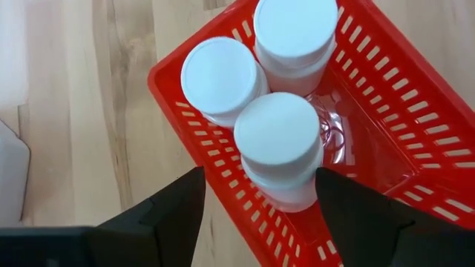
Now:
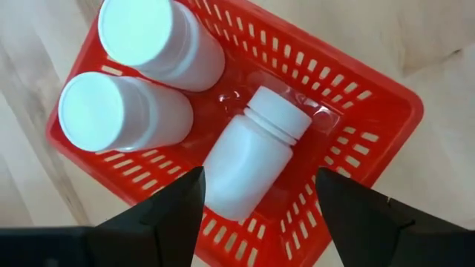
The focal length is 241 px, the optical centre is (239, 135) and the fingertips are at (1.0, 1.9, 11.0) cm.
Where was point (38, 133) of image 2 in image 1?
[112, 86]
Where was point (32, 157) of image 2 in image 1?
[97, 106]
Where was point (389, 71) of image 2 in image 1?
out of view
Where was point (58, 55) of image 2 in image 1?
[163, 23]
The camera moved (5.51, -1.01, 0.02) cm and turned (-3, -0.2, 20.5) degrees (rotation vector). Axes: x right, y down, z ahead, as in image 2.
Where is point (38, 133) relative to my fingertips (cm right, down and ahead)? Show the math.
In image 1: (112, 86)
Lens distortion: small
With the camera's turn undone = (112, 86) rotated by (3, 0.2, -20.5) degrees = (101, 121)
Parallax in x = 101 - 38 = 63 px
Pixels from centre = 101 - 239 = -138 px
Depth = (focal length × move right - pixels from centre × move ahead) / parallax = (241 × 5.51 - (-138) × 0.02) / 63 = (1327.91 - (-2.76)) / 63 = 1330.67 / 63 = 21.1 cm
Right of the camera ≈ -17.9 cm
Down from the camera ≈ -0.2 cm
Offset = (right, down, depth) - fingertips = (-17.9, -0.2, 21.1) - (1.0, 1.9, 11.0) = (-18.9, -2.1, 10.1) cm
Between the fingers? no
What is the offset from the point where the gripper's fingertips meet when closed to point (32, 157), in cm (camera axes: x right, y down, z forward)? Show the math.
In image 1: (97, 106)
Lens distortion: small
With the camera's turn undone = (97, 106) rotated by (3, 0.2, -20.5) degrees = (94, 145)
Parallax in x = 94 - 32 = 62 px
Pixels from centre = 94 - 239 = -145 px
Depth = (focal length × move right - pixels from centre × move ahead) / parallax = (241 × 5.51 - (-145) × 0.02) / 62 = (1327.91 - (-2.9)) / 62 = 1330.81 / 62 = 21.5 cm
Right of the camera ≈ -18.7 cm
Down from the camera ≈ 2.0 cm
Offset = (right, down, depth) - fingertips = (-18.7, 2.0, 21.5) - (1.0, 1.9, 11.0) = (-19.7, 0.1, 10.5) cm
Between the fingers? no
